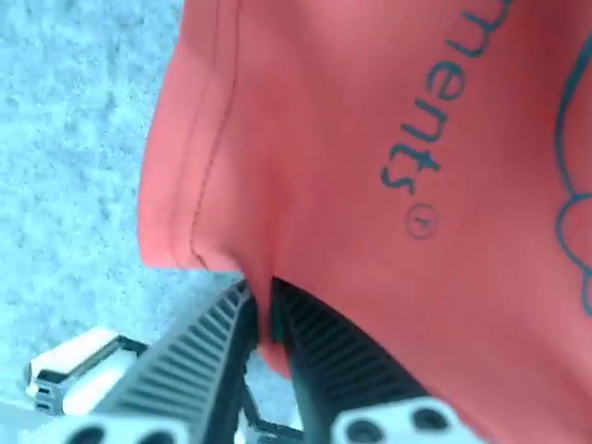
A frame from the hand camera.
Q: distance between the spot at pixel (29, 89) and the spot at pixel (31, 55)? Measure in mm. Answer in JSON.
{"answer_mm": 15}
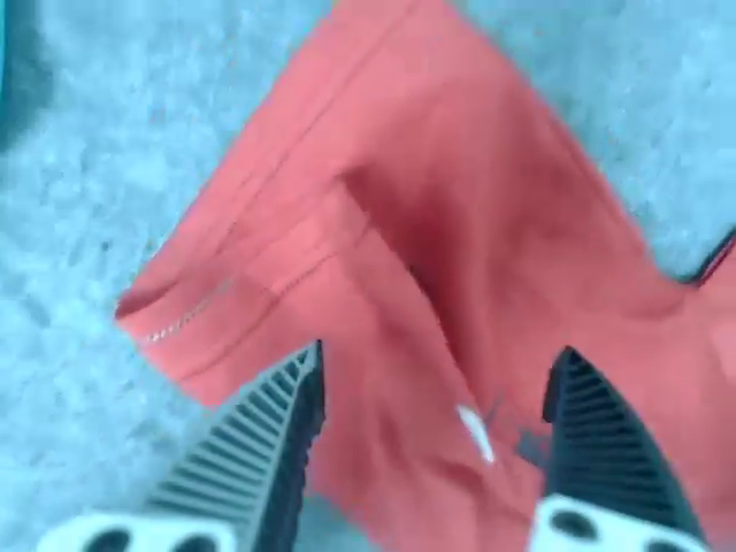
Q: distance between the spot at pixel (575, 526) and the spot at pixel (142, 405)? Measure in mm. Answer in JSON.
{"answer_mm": 172}
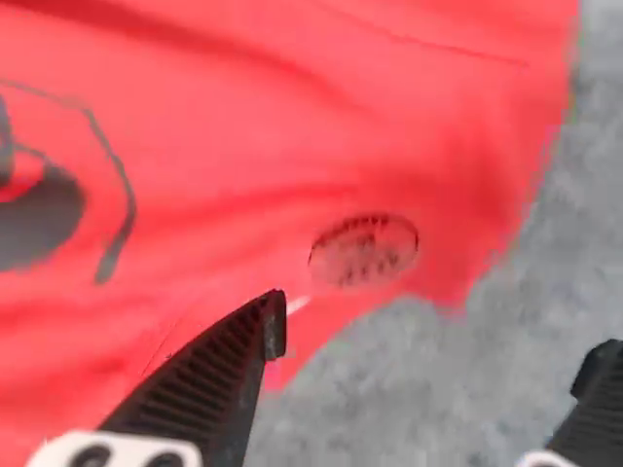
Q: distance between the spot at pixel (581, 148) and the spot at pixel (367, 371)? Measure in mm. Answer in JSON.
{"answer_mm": 108}
